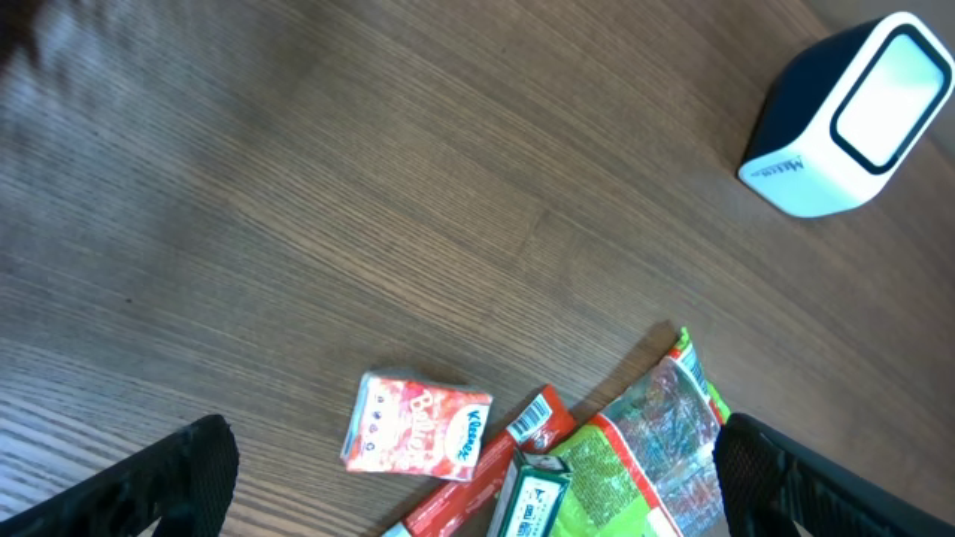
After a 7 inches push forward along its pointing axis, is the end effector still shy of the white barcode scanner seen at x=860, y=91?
yes
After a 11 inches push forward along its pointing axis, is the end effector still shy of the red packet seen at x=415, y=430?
no
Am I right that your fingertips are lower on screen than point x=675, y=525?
no
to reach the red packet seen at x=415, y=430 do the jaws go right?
no
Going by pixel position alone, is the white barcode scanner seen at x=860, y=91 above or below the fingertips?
above
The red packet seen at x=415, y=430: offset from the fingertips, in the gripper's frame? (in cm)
3.3 centimeters to the left, then 12.0 centimeters down, then 12.5 centimeters forward
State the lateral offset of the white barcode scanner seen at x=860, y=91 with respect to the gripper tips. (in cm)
25.8 centimeters to the right
